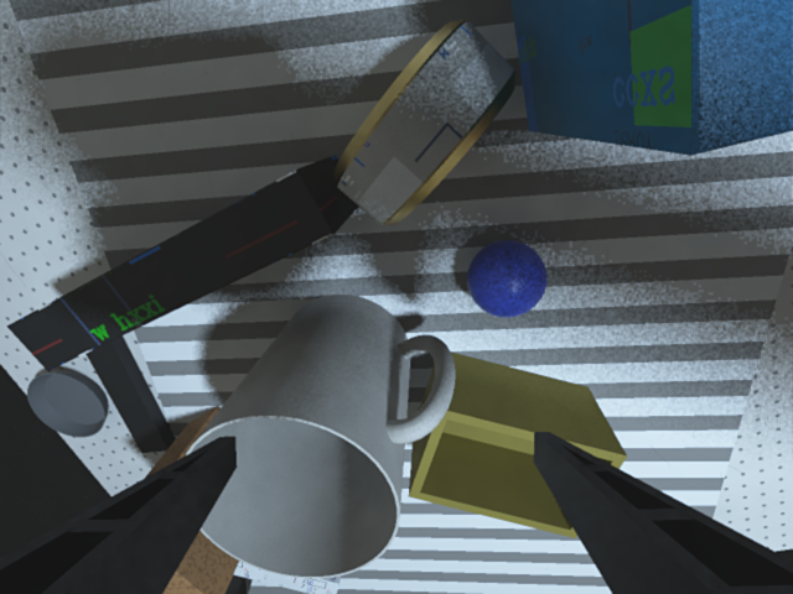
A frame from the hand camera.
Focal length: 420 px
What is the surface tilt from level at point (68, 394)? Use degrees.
0
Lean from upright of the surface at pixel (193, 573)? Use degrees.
0
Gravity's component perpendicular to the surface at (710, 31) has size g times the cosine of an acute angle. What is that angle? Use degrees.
0
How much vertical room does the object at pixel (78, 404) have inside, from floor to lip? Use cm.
0.9
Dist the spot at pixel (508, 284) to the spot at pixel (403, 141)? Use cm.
9.6
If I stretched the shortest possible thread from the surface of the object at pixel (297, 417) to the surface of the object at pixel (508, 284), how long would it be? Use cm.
2.8
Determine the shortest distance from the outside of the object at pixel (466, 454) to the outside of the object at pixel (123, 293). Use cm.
10.7
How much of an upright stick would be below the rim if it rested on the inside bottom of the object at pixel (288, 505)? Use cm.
11.8
